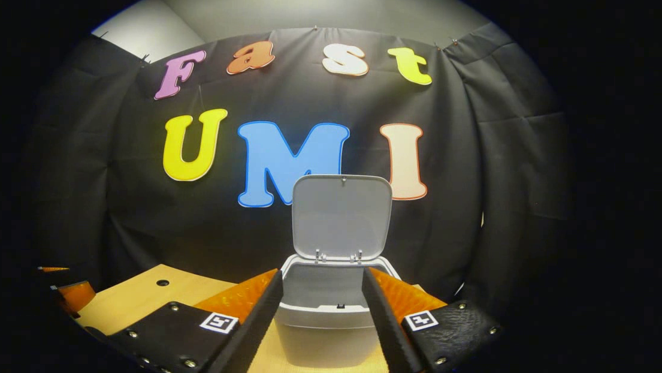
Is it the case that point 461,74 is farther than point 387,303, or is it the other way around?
point 461,74

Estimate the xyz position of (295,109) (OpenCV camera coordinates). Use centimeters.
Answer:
(-11.7, -29.0, 57.8)

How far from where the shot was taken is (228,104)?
1.809 ft

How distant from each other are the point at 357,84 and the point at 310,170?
0.404 m

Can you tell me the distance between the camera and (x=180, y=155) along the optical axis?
523 millimetres

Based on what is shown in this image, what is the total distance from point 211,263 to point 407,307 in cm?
71.8

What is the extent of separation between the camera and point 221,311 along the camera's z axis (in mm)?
67

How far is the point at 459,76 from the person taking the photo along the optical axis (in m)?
0.626

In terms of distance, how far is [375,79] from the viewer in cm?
60.7

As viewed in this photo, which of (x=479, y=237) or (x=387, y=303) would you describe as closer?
(x=387, y=303)

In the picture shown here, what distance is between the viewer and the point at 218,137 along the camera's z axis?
0.546m

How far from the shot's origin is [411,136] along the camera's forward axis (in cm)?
61.1

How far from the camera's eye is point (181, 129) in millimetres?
521

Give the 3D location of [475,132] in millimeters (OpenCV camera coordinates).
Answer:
(625, -265, 612)

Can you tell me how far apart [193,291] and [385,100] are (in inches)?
40.29

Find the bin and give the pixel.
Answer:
(319,336)

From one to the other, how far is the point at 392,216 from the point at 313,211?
349mm

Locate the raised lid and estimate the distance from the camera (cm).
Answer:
(342, 217), 36.4 cm

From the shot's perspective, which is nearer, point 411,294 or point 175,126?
point 411,294
